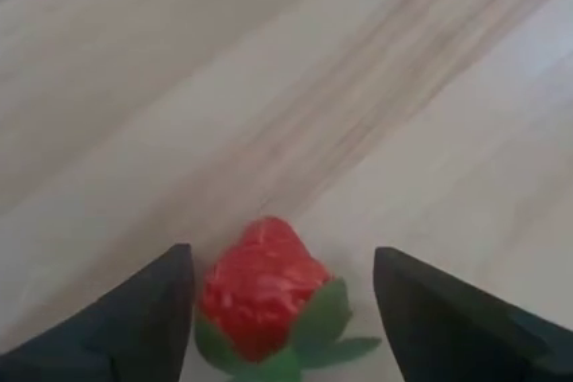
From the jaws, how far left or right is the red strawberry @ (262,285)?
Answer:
4 mm left, roughly.
